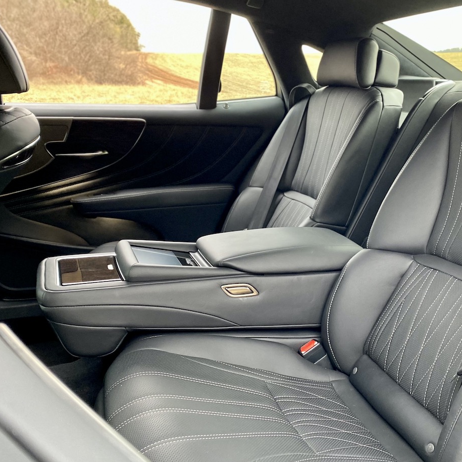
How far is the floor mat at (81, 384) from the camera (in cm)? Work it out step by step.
Edge pixels: (49, 368), (104, 368)
Actual size ≈ 20.1 cm
Size in pixels = 104 − 49 = 55 px
Focal length ≈ 600 px
Depth = focal length × actual size / size in pixels = 600 × 20.1 / 55 = 219.3 cm
